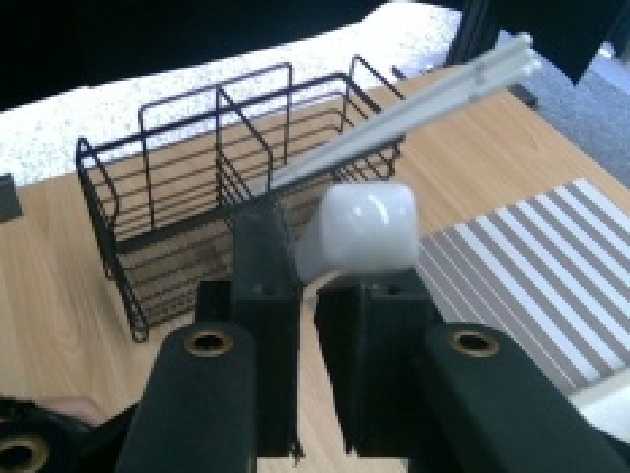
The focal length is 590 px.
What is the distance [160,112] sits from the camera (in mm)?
1514

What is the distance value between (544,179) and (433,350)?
537 mm

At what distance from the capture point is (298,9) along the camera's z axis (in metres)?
1.487

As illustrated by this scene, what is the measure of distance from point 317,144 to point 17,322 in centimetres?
31.2

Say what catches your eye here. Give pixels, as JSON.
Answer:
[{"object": "white spoon", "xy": [363, 228]}, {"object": "basket", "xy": [220, 182]}]

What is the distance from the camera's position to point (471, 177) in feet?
1.841

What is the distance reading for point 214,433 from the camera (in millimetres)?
56

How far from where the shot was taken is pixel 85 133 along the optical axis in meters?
1.466

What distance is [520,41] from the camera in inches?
13.35

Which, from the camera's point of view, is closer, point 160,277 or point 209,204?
point 160,277

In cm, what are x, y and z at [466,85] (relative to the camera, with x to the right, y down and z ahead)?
(8.9, -9.0, 35.7)

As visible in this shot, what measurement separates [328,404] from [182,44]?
1.175 metres

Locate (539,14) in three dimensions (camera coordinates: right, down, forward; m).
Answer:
(0.526, -0.525, 1.431)

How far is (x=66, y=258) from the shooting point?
0.458 m

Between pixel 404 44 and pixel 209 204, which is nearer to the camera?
pixel 209 204

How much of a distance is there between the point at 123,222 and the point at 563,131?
4.869 ft

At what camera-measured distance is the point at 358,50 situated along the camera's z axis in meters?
1.734

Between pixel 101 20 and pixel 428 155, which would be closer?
pixel 428 155
